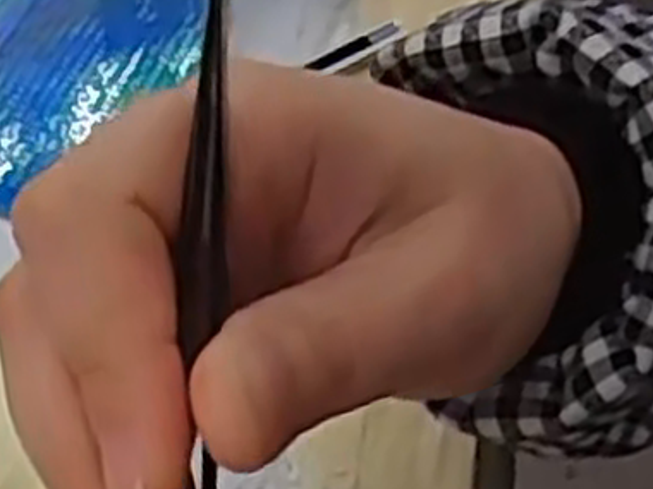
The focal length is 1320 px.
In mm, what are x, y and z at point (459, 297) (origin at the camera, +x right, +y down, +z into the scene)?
(21, 8, 206)

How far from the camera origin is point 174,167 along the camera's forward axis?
183 millimetres

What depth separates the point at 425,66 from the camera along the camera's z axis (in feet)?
0.95

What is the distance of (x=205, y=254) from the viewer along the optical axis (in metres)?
0.19

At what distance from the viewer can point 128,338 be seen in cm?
17.3

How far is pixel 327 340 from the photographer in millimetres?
188

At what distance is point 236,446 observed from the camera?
0.17 m

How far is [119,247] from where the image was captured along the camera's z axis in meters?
0.17

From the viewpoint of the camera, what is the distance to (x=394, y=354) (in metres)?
0.20

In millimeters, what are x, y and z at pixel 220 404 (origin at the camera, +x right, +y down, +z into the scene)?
(-14, 21, 169)

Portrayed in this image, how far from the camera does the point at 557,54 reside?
274 mm

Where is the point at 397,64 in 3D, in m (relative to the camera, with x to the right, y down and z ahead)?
(0.016, -0.040, 0.296)
